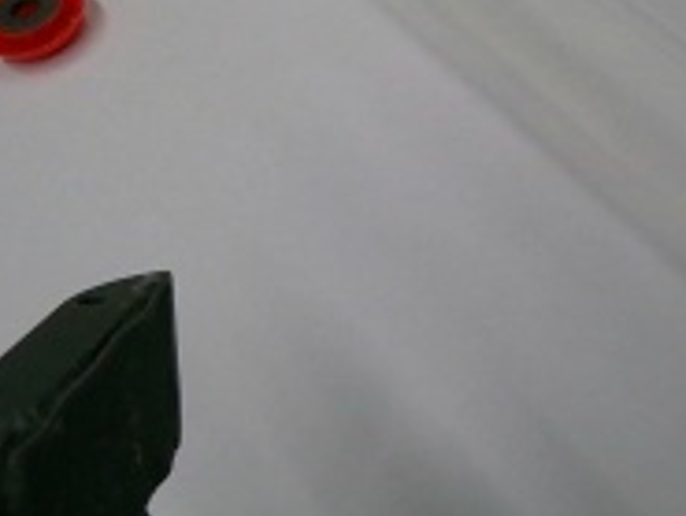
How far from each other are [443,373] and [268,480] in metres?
0.037

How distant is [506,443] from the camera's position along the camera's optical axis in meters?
0.141

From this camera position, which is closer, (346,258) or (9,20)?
(346,258)

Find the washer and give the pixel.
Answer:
(27, 16)

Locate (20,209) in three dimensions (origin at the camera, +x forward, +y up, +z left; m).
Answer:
(0.190, 0.011, 0.073)

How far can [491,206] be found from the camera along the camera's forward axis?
16.7 centimetres

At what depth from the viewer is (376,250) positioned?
167mm

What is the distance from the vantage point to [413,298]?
0.159 meters

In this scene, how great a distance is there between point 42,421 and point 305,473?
0.086m

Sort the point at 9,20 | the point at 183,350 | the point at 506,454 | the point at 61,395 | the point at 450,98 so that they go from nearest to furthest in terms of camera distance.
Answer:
1. the point at 61,395
2. the point at 506,454
3. the point at 183,350
4. the point at 450,98
5. the point at 9,20

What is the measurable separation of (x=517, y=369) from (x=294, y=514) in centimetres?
4.8

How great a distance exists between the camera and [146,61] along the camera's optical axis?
208 mm

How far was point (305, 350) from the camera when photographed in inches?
6.22

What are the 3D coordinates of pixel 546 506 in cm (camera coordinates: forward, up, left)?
(13.4, -4.2, -3.5)

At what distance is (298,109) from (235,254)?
0.040 m

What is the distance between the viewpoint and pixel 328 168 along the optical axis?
0.180 metres

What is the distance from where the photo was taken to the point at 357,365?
154 millimetres

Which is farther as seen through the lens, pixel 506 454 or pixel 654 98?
pixel 654 98
